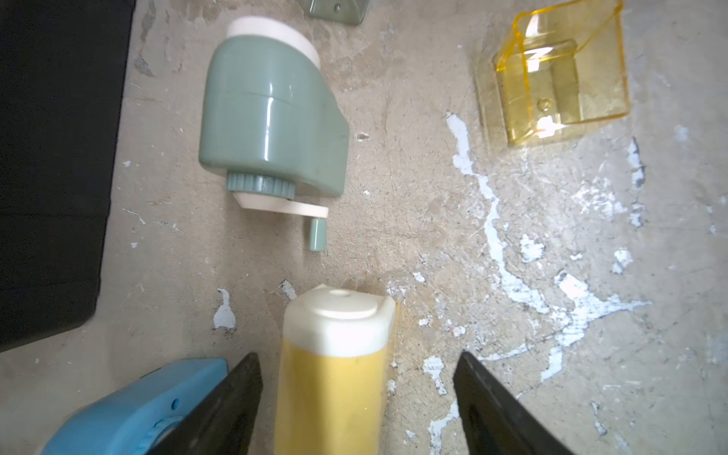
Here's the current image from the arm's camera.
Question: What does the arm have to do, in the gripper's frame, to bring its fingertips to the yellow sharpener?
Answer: left: 1.0 cm, up: 0.6 cm and forward: 0.0 cm

